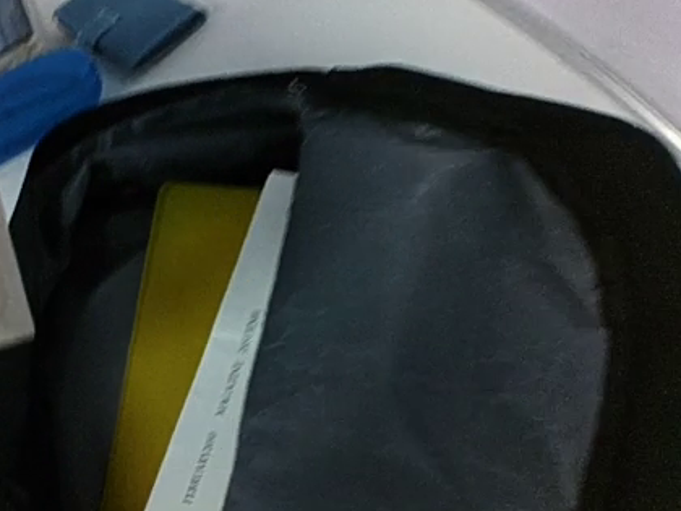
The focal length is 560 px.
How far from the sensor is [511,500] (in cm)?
18.7

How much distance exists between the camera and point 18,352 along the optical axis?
0.255 meters

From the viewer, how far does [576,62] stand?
403mm

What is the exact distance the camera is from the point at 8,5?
387mm

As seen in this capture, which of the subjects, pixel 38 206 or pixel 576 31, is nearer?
pixel 38 206

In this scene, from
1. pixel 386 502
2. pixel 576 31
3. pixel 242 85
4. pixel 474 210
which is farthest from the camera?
pixel 576 31

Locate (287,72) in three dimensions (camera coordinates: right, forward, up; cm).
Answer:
(-2.6, 28.0, 9.5)

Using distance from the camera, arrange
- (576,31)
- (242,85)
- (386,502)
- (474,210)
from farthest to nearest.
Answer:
(576,31)
(242,85)
(474,210)
(386,502)

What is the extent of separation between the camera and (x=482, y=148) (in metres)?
0.242

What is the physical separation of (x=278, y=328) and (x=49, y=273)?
141mm

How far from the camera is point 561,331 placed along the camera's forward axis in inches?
8.25

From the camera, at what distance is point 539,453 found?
0.193 metres

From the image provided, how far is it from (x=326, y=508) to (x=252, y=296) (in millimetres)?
101

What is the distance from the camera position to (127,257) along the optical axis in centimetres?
29.2

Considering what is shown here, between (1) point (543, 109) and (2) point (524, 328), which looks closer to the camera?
(2) point (524, 328)

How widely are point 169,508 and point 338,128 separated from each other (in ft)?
0.603

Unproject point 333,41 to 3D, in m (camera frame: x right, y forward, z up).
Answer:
(-0.002, 0.395, 0.158)

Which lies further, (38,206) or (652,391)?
(38,206)

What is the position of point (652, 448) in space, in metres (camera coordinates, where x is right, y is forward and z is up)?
(0.130, 0.197, -0.076)

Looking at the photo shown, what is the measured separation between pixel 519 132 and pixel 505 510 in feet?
0.543

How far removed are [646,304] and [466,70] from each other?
9.14 inches

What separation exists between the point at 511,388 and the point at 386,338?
0.052 meters

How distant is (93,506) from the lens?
0.237 meters
